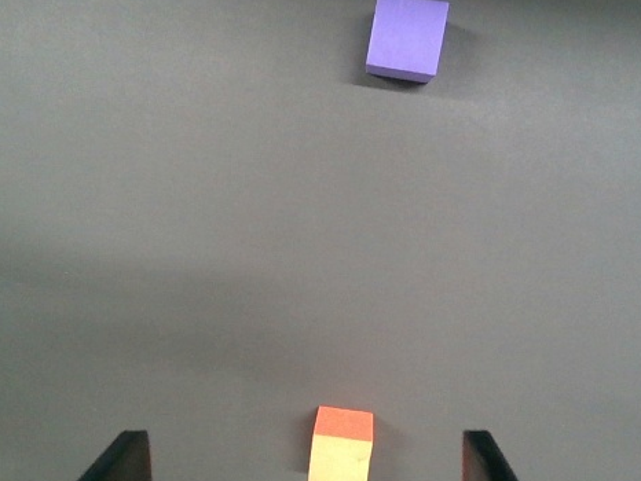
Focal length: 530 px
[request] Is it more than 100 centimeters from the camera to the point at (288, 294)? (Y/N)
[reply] N.
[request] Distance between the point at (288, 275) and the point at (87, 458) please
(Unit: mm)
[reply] 331
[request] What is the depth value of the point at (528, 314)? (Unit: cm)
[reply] 54.5
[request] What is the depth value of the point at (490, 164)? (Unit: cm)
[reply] 52.5
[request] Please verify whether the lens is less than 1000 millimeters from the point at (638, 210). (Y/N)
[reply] Y.
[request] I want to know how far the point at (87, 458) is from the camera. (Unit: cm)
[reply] 61.8
